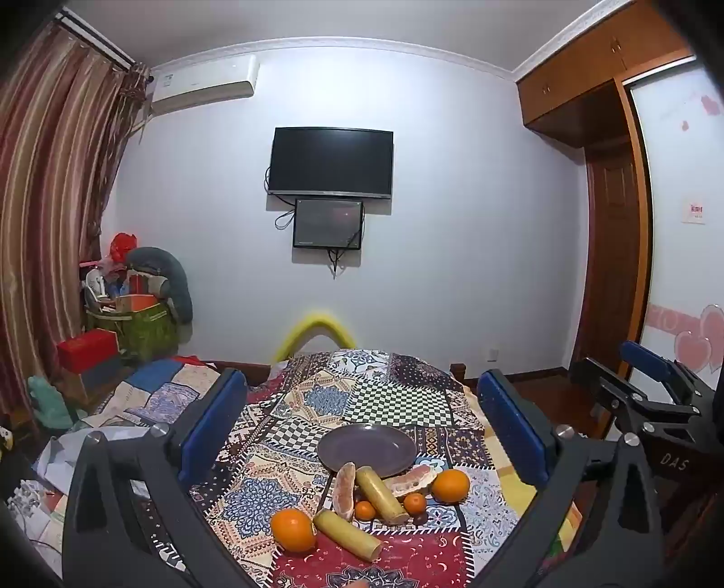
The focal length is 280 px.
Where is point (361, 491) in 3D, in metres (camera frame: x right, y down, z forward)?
(-0.003, 0.319, 0.360)

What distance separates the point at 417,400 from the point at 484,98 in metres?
2.08

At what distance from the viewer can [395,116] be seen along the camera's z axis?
1549 millimetres

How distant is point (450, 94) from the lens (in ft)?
5.07

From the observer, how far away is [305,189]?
1.51m

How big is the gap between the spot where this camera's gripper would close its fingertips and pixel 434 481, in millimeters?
381

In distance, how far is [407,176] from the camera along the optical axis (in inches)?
63.87

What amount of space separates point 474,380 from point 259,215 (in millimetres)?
1879

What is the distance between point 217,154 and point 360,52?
1234 mm

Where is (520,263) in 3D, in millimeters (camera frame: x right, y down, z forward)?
(1139, -202, 1785)

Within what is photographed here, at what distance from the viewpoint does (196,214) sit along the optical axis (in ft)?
5.01

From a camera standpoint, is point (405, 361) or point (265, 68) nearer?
point (405, 361)

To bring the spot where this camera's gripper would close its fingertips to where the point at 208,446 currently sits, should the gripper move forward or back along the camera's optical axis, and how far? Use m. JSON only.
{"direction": "back", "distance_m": 0.056}

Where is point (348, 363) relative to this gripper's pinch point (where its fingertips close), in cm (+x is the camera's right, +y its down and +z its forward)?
(-4.5, 19.2, 72.7)

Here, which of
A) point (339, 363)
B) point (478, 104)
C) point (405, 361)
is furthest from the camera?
point (478, 104)

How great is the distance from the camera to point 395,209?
5.408 ft

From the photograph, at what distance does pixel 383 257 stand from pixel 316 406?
1.17 meters

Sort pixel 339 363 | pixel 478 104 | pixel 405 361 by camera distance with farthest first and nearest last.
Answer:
pixel 478 104 > pixel 405 361 > pixel 339 363

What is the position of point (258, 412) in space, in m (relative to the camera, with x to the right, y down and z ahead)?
(-0.248, 0.286, 0.584)

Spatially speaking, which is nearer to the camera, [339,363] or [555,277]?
[339,363]

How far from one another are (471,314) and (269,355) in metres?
1.39

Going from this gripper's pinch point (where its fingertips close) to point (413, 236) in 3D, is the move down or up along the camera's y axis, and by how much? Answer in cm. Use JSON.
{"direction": "up", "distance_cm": 37.6}

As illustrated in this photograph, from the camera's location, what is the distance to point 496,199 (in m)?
1.69

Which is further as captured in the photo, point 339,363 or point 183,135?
point 183,135

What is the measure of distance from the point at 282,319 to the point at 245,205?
75.2 cm

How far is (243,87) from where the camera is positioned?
134.4 centimetres

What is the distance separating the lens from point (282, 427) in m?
0.53
